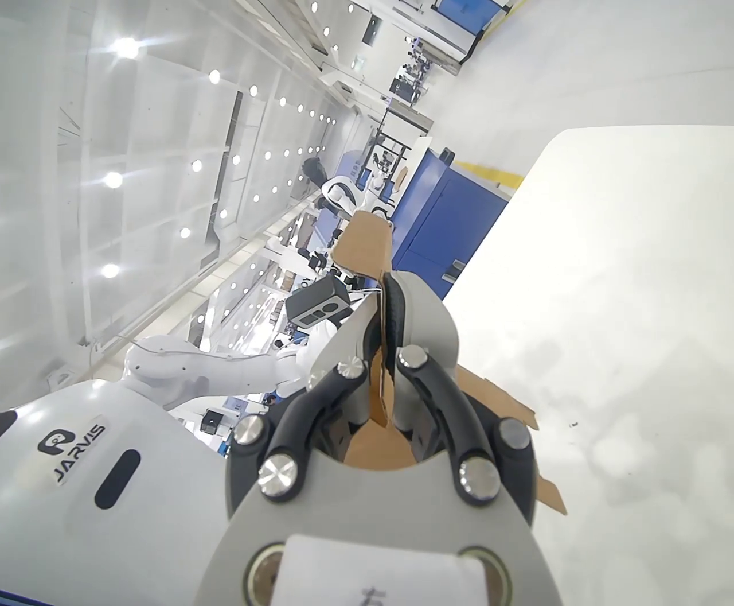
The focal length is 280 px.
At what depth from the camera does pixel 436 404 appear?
73mm

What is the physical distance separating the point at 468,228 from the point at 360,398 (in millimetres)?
1018

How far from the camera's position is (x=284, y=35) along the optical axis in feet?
15.209

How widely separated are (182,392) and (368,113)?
7189 millimetres

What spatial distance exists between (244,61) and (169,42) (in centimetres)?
157.1

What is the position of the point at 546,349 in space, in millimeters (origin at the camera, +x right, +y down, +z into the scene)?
(255, 94, 411)

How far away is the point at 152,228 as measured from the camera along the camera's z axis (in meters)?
3.799

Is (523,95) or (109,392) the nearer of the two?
(109,392)

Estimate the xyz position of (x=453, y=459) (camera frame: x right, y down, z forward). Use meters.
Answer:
(0.018, 0.039, 0.062)

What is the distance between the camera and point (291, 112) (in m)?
5.942

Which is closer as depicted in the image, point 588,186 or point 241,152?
point 588,186

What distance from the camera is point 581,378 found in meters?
0.346

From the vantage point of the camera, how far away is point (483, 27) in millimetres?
4342

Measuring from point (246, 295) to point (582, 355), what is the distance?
6.220m

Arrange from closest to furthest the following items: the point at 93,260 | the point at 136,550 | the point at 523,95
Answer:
the point at 136,550 < the point at 523,95 < the point at 93,260

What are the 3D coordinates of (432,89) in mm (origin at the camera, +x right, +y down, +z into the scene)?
(1133, -4079, 5557)

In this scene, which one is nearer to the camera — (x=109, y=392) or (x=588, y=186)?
(x=109, y=392)

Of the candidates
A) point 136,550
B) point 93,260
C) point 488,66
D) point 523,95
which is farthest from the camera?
point 488,66

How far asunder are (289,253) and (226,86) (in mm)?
3089

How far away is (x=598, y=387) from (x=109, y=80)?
4533 millimetres

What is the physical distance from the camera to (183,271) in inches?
186.34

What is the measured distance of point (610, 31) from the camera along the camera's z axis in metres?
1.689

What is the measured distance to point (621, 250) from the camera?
14.38 inches
